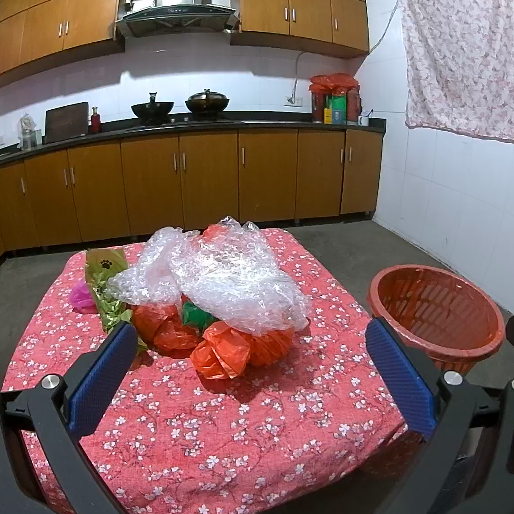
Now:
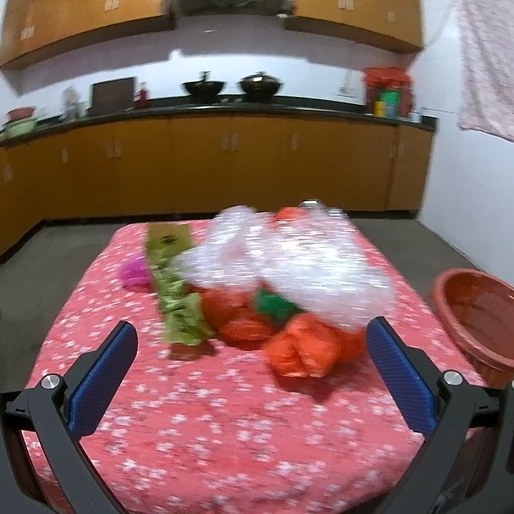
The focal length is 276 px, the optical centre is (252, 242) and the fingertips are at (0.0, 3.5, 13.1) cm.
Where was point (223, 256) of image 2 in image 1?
[152, 275]
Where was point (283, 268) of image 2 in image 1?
[200, 282]
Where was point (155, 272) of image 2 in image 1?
[97, 294]
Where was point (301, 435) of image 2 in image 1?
[227, 432]
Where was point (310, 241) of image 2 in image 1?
[226, 255]
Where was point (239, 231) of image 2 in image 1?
[165, 251]
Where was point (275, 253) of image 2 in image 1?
[195, 269]
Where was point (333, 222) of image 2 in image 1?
[250, 236]
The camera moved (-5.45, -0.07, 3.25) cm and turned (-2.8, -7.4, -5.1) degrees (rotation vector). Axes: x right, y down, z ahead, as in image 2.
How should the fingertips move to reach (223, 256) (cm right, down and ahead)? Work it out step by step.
Same point in image 1: (152, 275)
Lens distortion: too large to triangulate
Depth by eye ~ 31.4 cm
Right of the camera = (x - centre x) * depth / focal length = (223 - 252) * 31.4 / 276 = -3.3 cm
Down from the camera = (y - centre y) * depth / focal length = (256 - 242) * 31.4 / 276 = 1.6 cm
From the fingertips = (right, down, depth) - fingertips = (-3.3, 1.6, 31.4) - (0.0, 3.5, 13.1) = (-3.3, -1.9, 18.3) cm
Is that point where the fingertips would close? no
